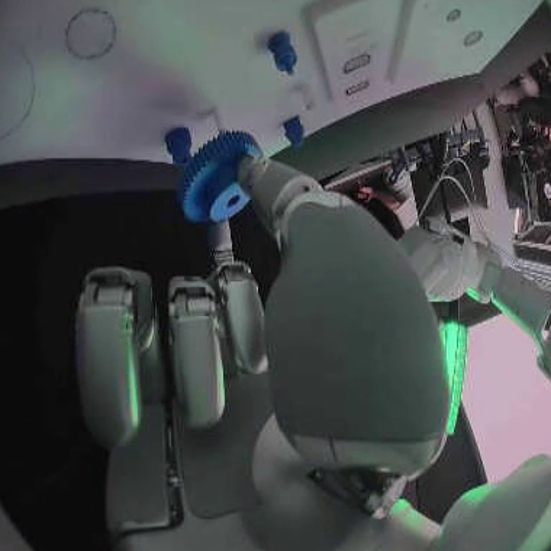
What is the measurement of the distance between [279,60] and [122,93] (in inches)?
3.68

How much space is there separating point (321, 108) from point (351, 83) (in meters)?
0.048

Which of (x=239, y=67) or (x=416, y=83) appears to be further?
(x=416, y=83)

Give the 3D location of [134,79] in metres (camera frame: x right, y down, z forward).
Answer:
(-0.077, -0.084, 0.067)

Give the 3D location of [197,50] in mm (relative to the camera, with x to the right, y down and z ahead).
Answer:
(-42, -96, 71)

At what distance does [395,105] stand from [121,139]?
32.5 cm

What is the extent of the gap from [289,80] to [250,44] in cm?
5.2

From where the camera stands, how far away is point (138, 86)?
0.073 m

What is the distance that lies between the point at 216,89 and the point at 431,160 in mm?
891

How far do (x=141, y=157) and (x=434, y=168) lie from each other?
93.4 cm

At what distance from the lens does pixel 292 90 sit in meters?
0.137

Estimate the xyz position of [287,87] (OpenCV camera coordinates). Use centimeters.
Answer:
(1.1, -12.4, 13.2)

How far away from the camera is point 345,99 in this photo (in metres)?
0.162

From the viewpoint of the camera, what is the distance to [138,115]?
9.2cm

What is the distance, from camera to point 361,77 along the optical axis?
12.8 centimetres

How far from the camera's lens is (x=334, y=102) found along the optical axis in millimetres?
170

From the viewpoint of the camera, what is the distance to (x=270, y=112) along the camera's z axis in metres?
0.160

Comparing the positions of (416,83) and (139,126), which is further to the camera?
(416,83)

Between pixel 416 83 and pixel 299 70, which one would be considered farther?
pixel 416 83

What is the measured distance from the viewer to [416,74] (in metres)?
0.129

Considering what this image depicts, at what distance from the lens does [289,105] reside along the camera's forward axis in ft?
0.518
